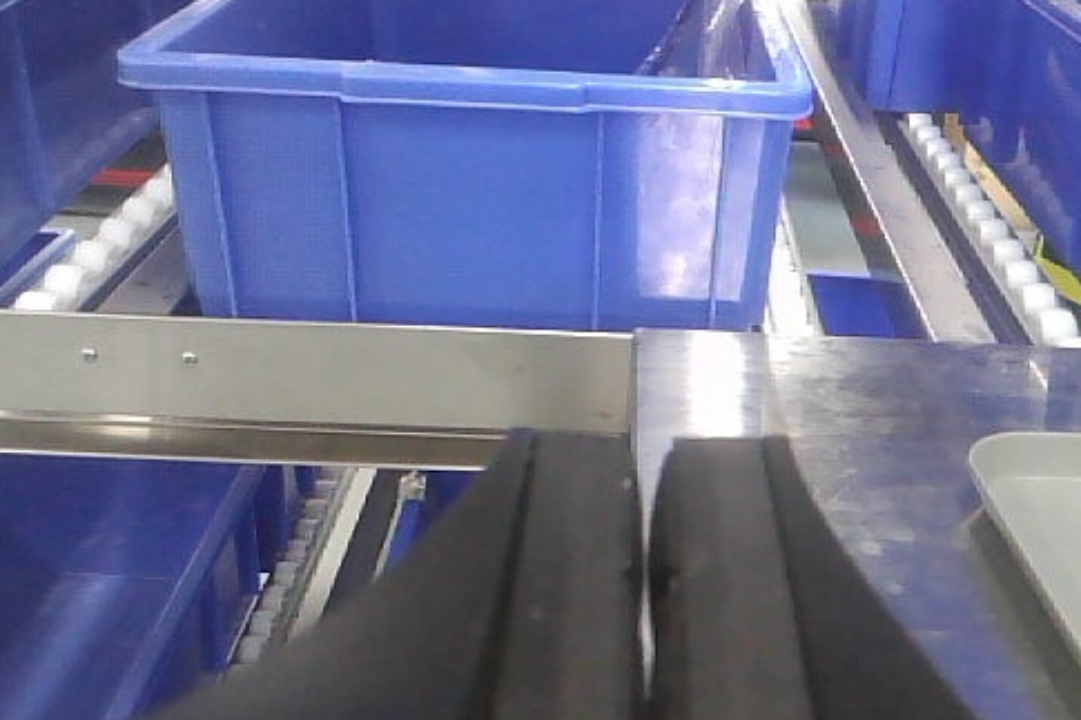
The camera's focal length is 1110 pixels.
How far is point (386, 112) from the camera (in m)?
0.559
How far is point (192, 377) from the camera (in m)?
0.631
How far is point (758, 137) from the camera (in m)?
0.577
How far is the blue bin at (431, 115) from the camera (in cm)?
56.5
